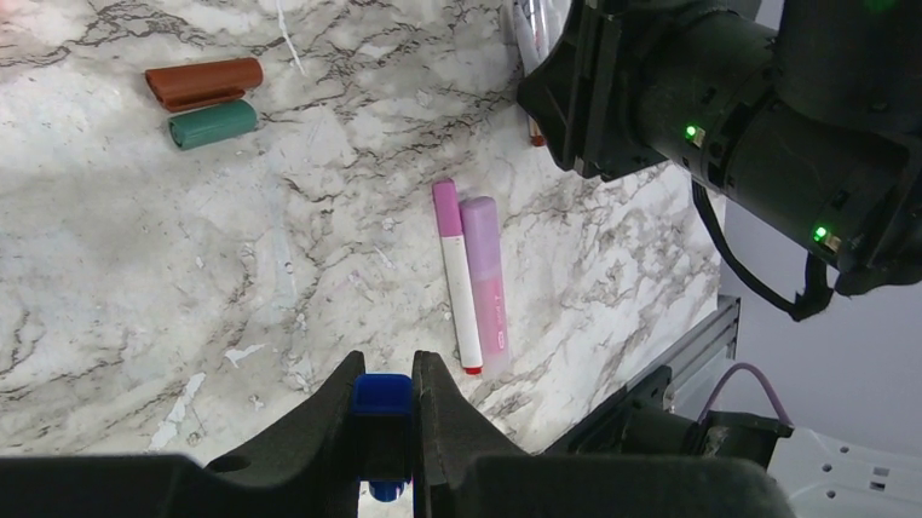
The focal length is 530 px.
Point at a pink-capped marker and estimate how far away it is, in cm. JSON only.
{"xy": [455, 278], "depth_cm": 30.6}
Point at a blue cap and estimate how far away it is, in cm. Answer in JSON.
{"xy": [382, 397], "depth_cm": 11.5}
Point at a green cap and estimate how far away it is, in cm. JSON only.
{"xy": [213, 124], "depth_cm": 19.3}
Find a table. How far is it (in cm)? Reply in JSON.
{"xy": [80, 242], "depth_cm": 17.9}
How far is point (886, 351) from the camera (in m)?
0.587
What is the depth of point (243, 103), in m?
0.201
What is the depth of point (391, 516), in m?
0.314
